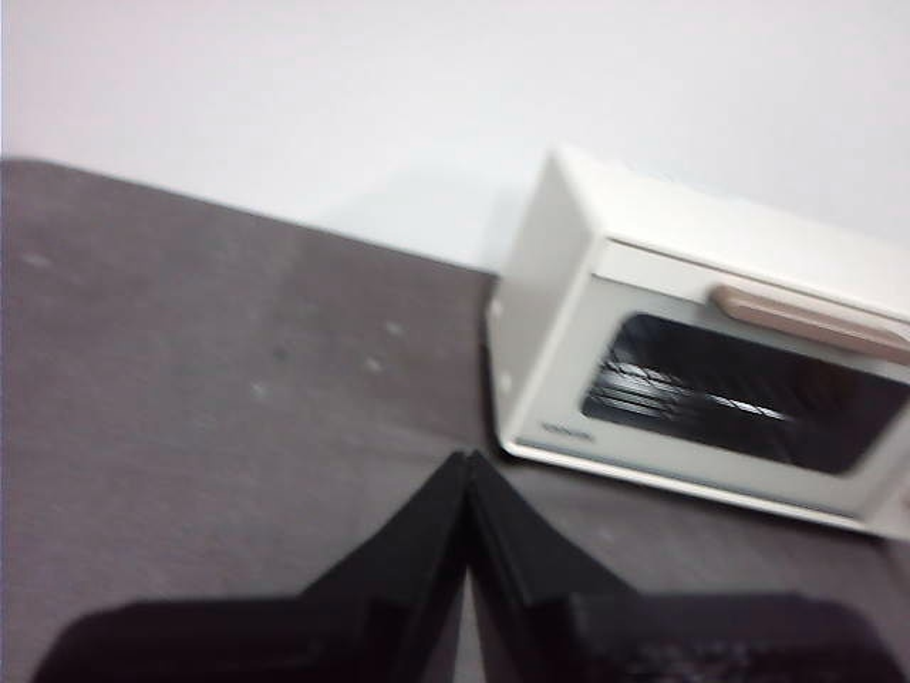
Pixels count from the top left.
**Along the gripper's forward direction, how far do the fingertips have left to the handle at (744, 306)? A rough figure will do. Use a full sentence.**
Along the gripper's pointing direction, the handle at (744, 306) lies ahead of the fingertips by 10 in.

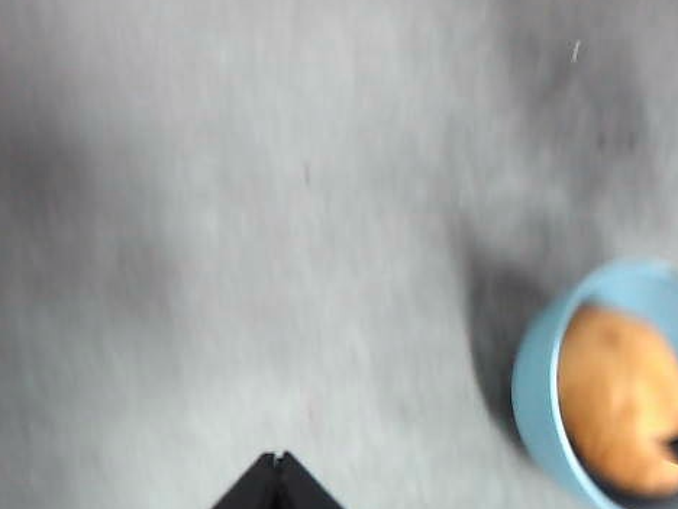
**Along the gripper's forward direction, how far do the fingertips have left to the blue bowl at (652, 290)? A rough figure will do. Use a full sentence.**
Along the gripper's pointing direction, the blue bowl at (652, 290) lies ahead of the fingertips by 8 in.

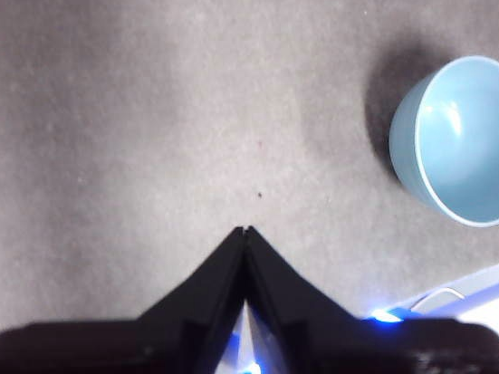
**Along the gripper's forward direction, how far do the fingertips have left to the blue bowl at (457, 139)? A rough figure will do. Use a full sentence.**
Along the gripper's pointing direction, the blue bowl at (457, 139) lies ahead of the fingertips by 9 in.

